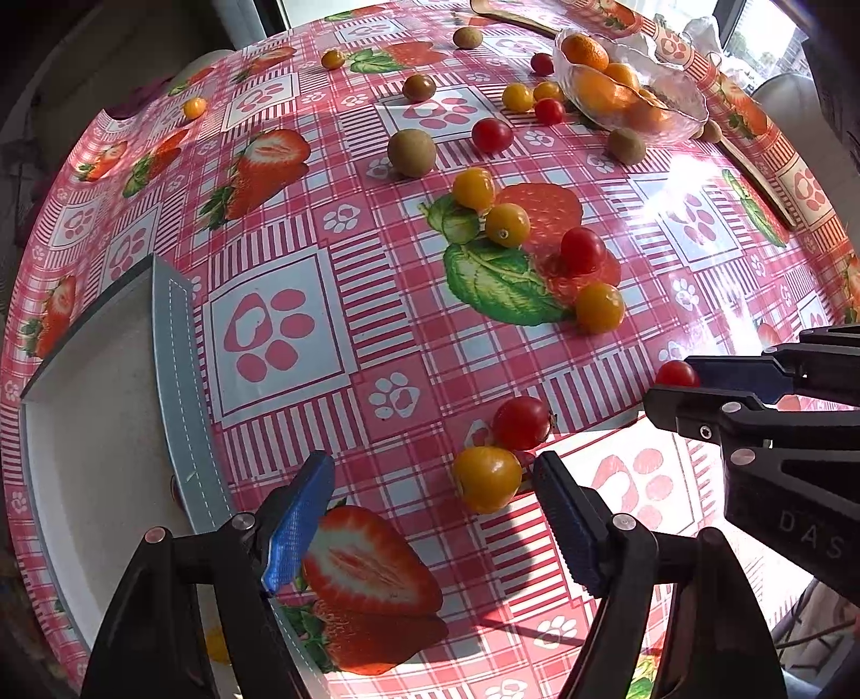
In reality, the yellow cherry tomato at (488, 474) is 0.9 inches wide.
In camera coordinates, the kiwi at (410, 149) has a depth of 5.4 inches.
